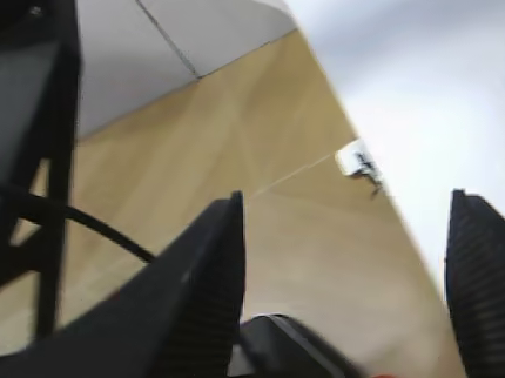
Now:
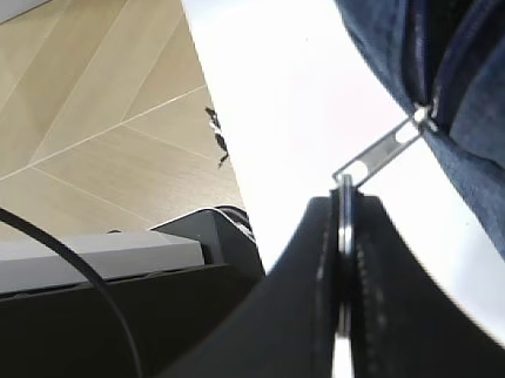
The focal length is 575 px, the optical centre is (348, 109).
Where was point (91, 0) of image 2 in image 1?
[142, 124]
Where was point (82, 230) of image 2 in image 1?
hidden
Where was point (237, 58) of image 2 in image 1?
[379, 111]
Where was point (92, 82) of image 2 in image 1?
[143, 200]
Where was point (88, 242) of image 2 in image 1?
hidden
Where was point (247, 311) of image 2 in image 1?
on the gripper
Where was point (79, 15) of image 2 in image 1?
[131, 138]
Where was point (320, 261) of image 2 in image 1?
on the gripper
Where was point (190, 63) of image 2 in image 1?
[238, 176]
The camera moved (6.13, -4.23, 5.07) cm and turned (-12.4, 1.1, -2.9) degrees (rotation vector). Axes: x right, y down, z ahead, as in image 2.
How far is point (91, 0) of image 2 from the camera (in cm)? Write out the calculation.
Same point in image 1: (142, 124)
Lens distortion: small
With the camera's turn undone = (142, 124) rotated by (12.4, -1.1, 2.9) degrees = (128, -13)
Parallax in x = 128 − 91 = 37 px
Pixels from centre = 128 − 348 = -220 px
Depth = (focal length × move right − pixels from centre × move ahead) / parallax = (575 × 6.13 − (-220) × 5.07) / 37 = (3524.75 − (-1115.4)) / 37 = 4640.15 / 37 = 125.4 cm
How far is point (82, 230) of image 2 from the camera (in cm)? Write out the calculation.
Same point in image 1: hidden, so can't triangulate
Depth by eye ≈ 107.2 cm
